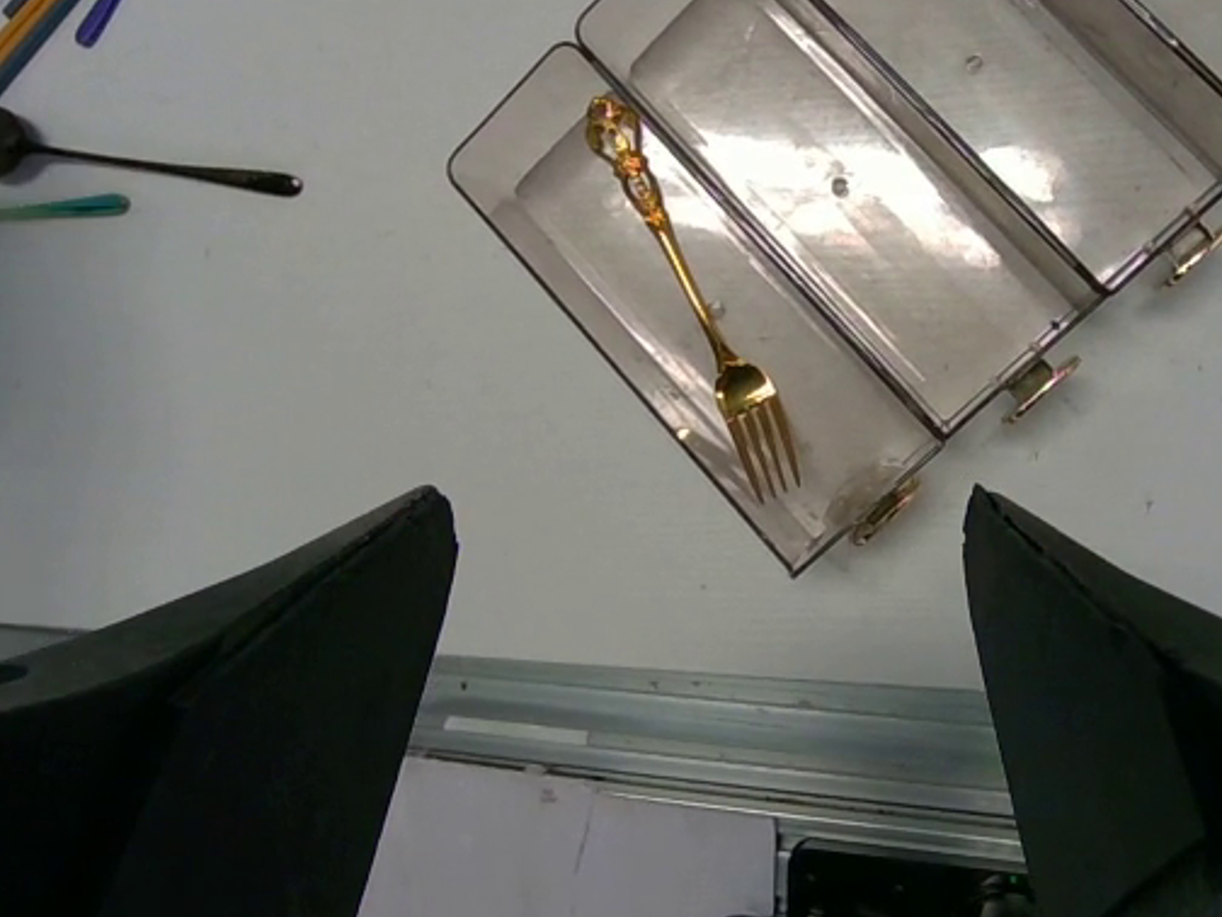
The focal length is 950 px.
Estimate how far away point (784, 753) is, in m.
0.440
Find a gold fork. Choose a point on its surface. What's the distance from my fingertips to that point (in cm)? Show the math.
Where the fingertips would meet: at (707, 510), depth ~ 14.9 cm
Gold fork: at (750, 403), depth ~ 42.8 cm
Ahead = object depth - fingertip depth = 42.8 - 14.9 = 27.9 cm
Right of the fingertips ~ 0.7 cm
Down from the fingertips ~ -1.7 cm
Straight-line distance = sqrt(ahead**2 + right**2 + down**2) = sqrt(27.9**2 + 0.7**2 + (-1.7)**2) = 28.0 cm
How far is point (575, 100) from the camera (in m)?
0.433
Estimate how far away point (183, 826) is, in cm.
7.7
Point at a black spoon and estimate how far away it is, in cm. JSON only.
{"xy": [1, 137], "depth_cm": 50.2}
